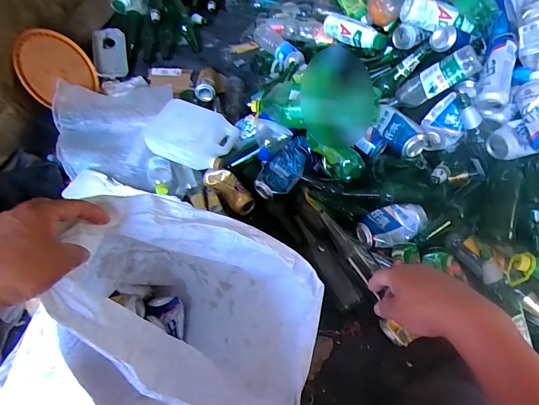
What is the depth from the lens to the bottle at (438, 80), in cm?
87.5
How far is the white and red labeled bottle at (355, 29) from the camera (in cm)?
103.9
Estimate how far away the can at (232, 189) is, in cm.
98.7
